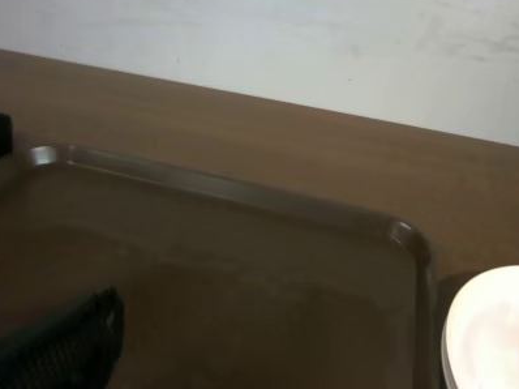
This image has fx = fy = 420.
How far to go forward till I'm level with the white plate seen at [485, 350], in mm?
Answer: 130mm.
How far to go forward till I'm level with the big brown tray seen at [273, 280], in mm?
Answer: 184mm.
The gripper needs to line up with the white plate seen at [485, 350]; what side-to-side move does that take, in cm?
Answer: 10.8cm right.
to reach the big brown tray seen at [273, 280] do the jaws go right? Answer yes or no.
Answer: No.
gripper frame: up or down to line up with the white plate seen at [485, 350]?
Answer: Down.
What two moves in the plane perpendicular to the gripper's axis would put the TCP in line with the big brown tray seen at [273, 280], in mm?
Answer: 40mm left, 153mm down.
